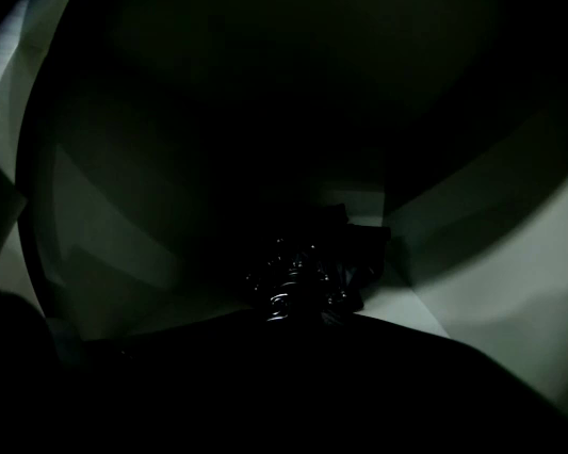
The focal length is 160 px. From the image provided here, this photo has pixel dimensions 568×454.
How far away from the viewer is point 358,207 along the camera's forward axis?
0.34 m

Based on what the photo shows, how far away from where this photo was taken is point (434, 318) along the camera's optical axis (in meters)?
0.12

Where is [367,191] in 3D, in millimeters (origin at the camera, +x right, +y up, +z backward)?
(183, 81, -328)

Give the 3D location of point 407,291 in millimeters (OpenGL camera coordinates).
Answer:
(167, -87, -174)

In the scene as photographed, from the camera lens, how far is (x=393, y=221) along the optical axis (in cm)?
26.2

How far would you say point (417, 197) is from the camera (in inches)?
7.22

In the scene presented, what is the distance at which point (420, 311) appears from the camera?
13.3 cm

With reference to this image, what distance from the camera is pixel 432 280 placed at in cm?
13.3

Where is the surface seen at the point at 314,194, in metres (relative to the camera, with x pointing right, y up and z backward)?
(0.070, 0.075, -0.362)

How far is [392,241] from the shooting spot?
25.7 cm

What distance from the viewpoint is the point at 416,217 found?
0.18 meters

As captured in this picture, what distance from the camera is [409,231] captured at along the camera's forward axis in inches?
7.91
